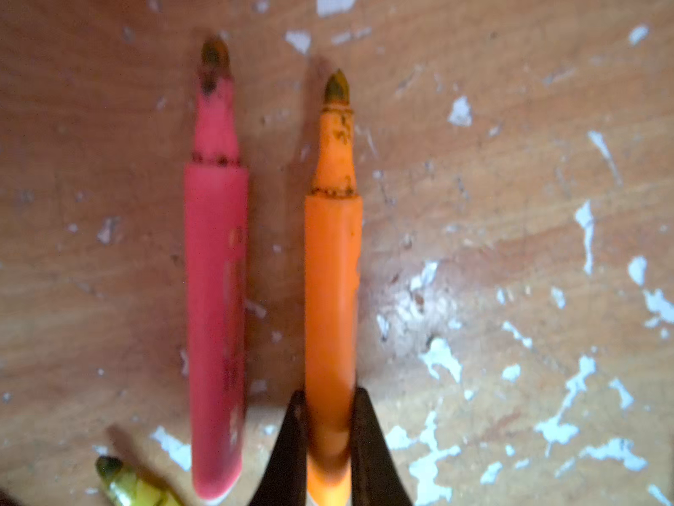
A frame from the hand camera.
**Depth of point (632, 230) minus depth of the pink-red pen @ (215, 307) in centimetres? Leave out the unit.**
2.2

**Compute the depth of the orange pen @ (333, 271) in camera coordinates. Use centimetres. Leave out the unit.**
7.1

**Which has more distance from the camera: point (447, 444) or point (8, 310)?**
point (447, 444)

**distance from camera to point (313, 383) in centimetres? Leave out the unit.**
8.1

**how far between the pink-red pen @ (215, 307) and the orange pen @ (333, 271)
Use centimetres. Leave out the unit.**
3.2

